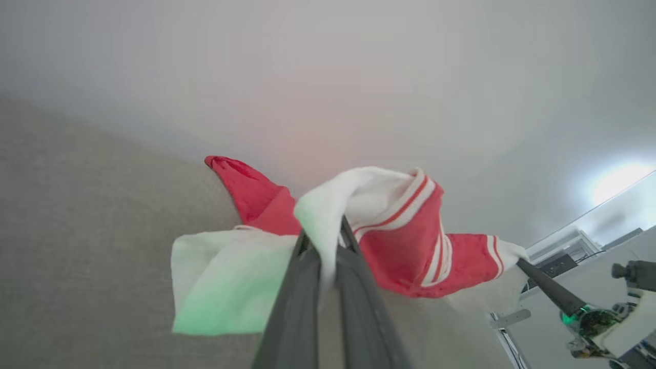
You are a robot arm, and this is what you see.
What's farther from the viewpoint: the spot at (273, 135) or the spot at (207, 63)? Answer: The spot at (273, 135).
What's farther from the viewpoint: the spot at (81, 288) or the spot at (139, 253)? Answer: The spot at (139, 253).
What depth would a depth sensor at the camera report for the spot at (143, 354)? Use m. Answer: Roughly 0.167 metres.
Please estimate how far the spot at (95, 325) lies from the spot at (50, 317). Use m. Answer: Roughly 0.026 metres.
Camera-to-spot at (50, 317) range? Use m. Answer: Roughly 0.151 metres.
Give me the direct distance from the spot at (273, 135) to the spot at (81, 288). Use m. Answer: Roughly 0.310 metres.
How far from the camera would you say the spot at (95, 325) is? Use m. Answer: Roughly 0.163 metres.
